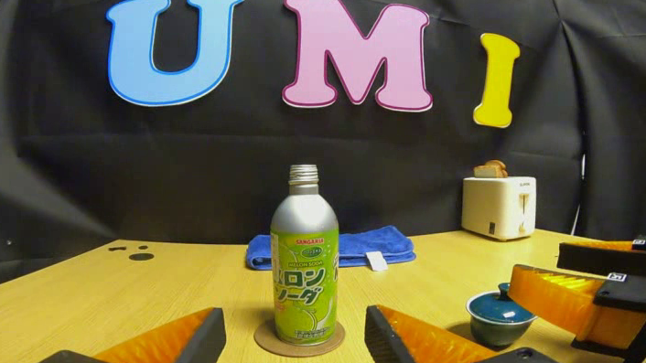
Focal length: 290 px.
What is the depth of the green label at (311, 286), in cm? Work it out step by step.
Actual size: about 5.6 cm
Opposite edges: (273, 288), (336, 286)
Size in the image = sqrt((336 - 273)^2 + (288 - 286)^2) = 63 px
Distance from the camera = focal length * actual size / size in the image = 290 * 5.6 / 63 = 25.8 cm
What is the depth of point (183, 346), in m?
0.098
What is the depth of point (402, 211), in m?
0.673
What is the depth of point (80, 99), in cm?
51.5
